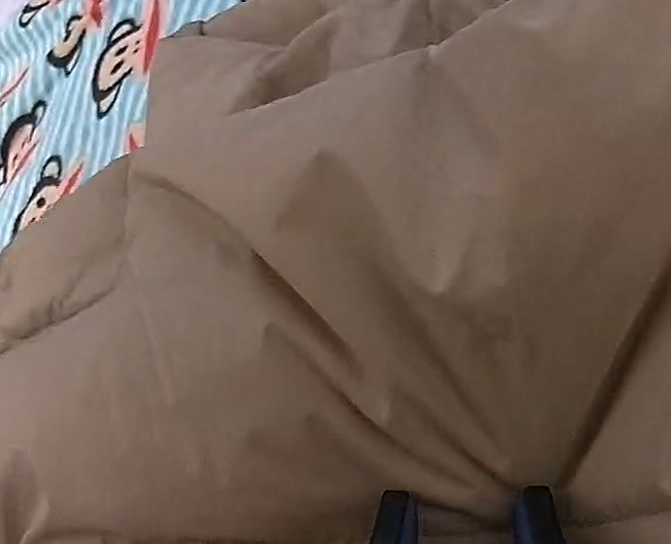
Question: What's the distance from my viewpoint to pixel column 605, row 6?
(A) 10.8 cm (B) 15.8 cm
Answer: (A)

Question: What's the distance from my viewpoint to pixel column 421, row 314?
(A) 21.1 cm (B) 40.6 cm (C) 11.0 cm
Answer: (C)

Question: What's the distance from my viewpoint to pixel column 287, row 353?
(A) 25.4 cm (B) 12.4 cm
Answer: (B)

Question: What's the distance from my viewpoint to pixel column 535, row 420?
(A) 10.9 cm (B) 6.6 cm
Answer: (A)

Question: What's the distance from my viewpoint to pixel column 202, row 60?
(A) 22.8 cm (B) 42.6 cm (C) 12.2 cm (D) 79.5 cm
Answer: (A)

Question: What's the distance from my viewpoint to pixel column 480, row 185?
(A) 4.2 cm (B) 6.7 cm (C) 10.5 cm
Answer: (C)

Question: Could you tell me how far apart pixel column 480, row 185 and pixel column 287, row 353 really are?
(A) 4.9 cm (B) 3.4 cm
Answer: (A)

